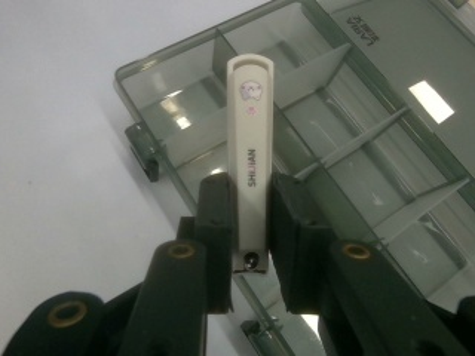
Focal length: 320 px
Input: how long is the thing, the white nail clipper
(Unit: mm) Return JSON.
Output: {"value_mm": 59}
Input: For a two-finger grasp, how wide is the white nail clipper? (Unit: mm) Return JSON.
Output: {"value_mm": 11}
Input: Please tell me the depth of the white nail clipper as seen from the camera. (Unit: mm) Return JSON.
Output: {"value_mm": 87}
